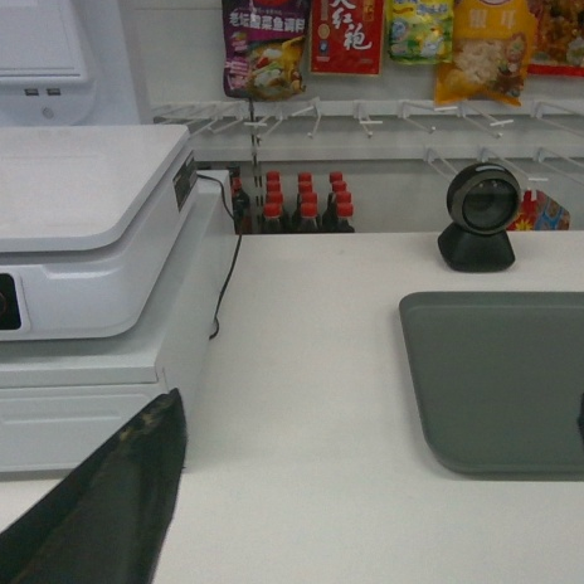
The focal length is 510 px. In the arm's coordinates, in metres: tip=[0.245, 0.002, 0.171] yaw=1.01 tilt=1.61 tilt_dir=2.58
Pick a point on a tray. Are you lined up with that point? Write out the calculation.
Tray: pixel (502, 363)
Spot straight below the gripper: below the picture
Error right in the picture ≈ 0.164 m
Error up in the picture ≈ 0.332 m
Picture right, in the arm's axes = (cos(yaw), sin(yaw)) = (cos(1.01), sin(1.01)) = (0.532, 0.847)
Picture up, in the arm's axes = (-sin(yaw), cos(yaw)) = (-0.847, 0.532)
Move = error right * picture right + error up * picture up = 0.164 * (0.532, 0.847) + 0.332 * (-0.847, 0.532) = (-0.194, 0.316) m
New position = tip + move = (0.245, 0.002) + (-0.194, 0.316) = (0.051, 0.318) m
Length of the move = sqrt((-0.194)^2 + 0.316^2) = 0.371 m
Lined up (within 0.02 m)? 0.371 >= 0.02, so no
